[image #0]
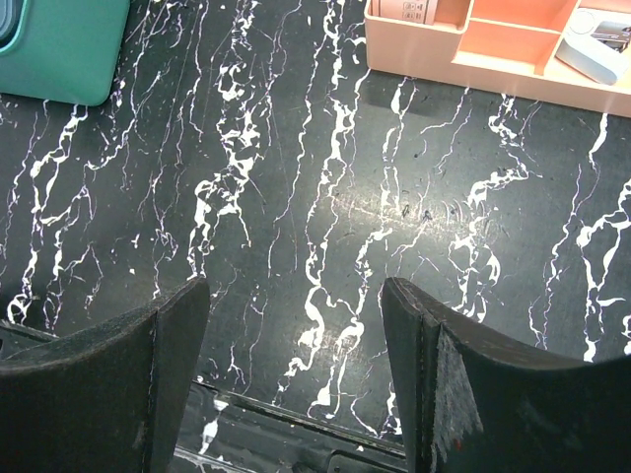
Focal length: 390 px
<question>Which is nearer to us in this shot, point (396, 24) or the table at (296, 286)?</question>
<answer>It's point (396, 24).</answer>
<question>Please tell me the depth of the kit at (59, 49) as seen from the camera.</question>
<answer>367 mm.</answer>
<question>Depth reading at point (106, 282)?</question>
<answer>I'd say 440 mm.</answer>
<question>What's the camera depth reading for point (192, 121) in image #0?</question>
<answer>It's about 434 mm away.</answer>
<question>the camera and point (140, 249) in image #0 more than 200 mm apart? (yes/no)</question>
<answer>yes</answer>
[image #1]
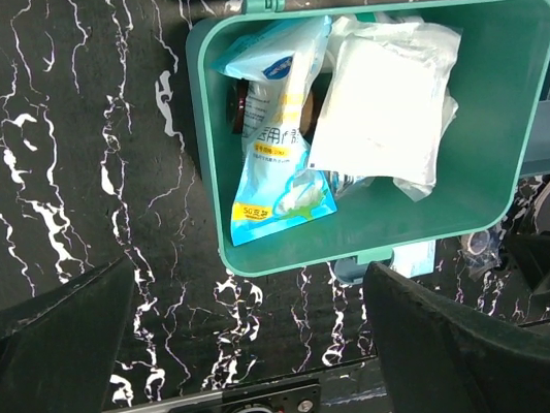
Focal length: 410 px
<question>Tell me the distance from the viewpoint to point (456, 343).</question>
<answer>82 mm from the camera.</answer>
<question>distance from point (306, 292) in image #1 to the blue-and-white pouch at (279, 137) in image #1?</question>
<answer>About 241 mm, straight-line.</answer>
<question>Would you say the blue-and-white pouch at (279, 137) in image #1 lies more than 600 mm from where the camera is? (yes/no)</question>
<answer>no</answer>
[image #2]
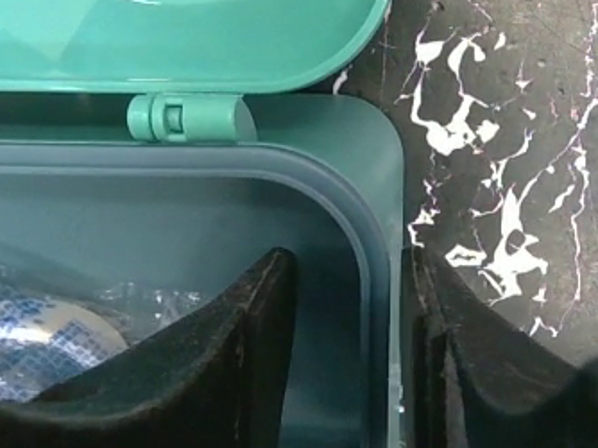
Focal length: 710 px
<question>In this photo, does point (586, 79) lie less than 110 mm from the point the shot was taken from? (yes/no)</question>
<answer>no</answer>
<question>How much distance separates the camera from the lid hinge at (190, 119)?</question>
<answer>121 mm, roughly.</answer>
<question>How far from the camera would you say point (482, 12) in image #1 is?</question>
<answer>Around 284 mm.</answer>
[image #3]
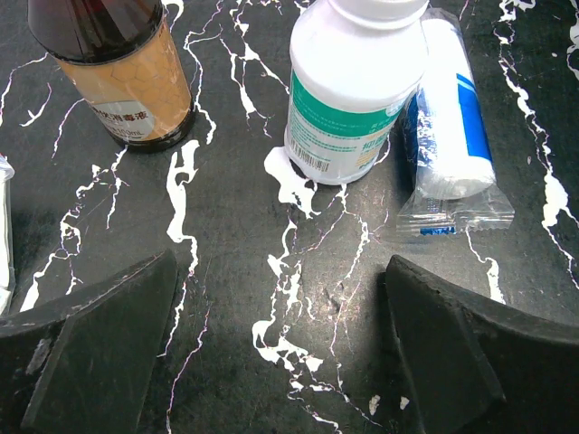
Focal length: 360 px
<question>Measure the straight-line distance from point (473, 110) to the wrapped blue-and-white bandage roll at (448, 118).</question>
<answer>Best guess: 12 mm.</answer>
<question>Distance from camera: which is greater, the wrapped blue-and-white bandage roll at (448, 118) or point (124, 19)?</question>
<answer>That's the wrapped blue-and-white bandage roll at (448, 118).</answer>
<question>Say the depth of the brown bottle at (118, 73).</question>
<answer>I'd say 124 mm.</answer>
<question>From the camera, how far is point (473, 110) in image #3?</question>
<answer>The depth is 149 mm.</answer>
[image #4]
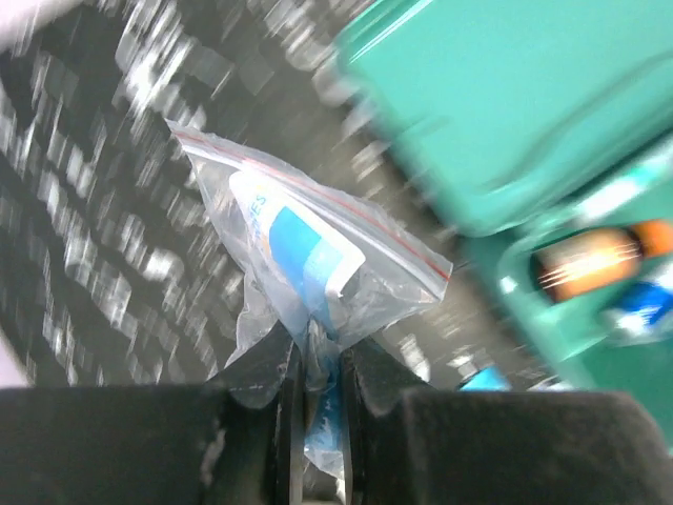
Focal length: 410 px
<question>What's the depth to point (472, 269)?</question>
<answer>The camera is 355 mm from point (472, 269).</answer>
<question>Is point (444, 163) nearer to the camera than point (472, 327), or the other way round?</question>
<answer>The nearer one is point (444, 163).</answer>
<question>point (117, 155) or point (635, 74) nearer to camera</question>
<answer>Point (635, 74), it seems.</answer>
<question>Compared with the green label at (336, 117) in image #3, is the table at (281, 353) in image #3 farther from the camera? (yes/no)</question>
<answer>yes</answer>
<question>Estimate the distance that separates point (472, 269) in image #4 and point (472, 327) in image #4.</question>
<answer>It's about 52 mm.</answer>
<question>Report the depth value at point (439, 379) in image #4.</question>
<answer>About 371 mm.</answer>
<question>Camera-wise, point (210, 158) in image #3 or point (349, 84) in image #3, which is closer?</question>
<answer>The closer one is point (349, 84) in image #3.</answer>
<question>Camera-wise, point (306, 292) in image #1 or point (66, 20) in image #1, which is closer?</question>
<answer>That would be point (66, 20) in image #1.</answer>
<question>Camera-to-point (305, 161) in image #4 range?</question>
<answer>The depth is 350 mm.</answer>
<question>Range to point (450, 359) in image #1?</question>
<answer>I'd estimate 84 mm.</answer>
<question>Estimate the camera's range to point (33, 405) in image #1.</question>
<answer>Looks like 79 mm.</answer>
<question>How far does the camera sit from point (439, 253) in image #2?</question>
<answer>Looks like 253 mm.</answer>
